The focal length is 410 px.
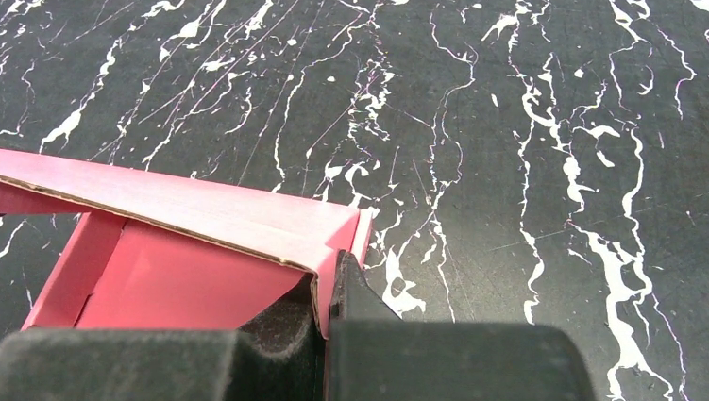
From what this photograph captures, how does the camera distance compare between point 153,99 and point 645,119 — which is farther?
point 153,99

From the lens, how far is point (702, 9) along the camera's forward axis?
28.2cm

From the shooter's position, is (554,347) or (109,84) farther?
(109,84)

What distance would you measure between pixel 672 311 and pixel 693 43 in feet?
0.630

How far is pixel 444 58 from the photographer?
0.886ft

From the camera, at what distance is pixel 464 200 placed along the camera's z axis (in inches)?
8.28

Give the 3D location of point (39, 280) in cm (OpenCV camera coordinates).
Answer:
(-15.6, 4.0, 19.9)

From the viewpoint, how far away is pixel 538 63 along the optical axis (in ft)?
0.862

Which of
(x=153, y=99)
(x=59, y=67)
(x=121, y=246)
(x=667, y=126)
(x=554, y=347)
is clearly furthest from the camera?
(x=59, y=67)

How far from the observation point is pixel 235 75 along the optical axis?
0.893ft

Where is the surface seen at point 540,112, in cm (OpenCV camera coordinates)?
(10.9, -5.1, 24.0)

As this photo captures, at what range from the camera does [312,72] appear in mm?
270

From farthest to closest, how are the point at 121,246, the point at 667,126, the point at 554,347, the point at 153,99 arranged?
the point at 153,99, the point at 667,126, the point at 121,246, the point at 554,347

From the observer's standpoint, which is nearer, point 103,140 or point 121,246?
point 121,246

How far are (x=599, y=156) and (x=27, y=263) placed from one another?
0.304m

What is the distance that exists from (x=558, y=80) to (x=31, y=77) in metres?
0.350

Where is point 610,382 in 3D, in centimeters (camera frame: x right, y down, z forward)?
(10.3, 7.3, 16.0)

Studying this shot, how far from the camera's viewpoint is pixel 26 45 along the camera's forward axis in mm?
304

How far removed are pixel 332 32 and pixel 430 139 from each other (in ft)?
0.383

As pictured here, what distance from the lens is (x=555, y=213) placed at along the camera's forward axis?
203 mm

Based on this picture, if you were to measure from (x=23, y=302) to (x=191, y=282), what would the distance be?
0.268 ft

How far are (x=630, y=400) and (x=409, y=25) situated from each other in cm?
25.2

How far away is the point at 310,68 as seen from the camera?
27.2 centimetres
